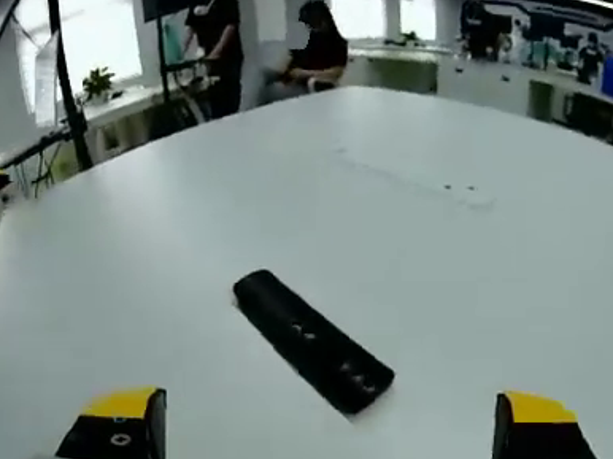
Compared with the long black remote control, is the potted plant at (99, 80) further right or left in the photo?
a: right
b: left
b: left
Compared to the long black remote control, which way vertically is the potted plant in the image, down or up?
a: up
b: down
a: up
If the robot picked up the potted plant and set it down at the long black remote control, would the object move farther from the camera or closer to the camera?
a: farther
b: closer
b: closer
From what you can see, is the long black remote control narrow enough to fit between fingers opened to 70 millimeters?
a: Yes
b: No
a: Yes
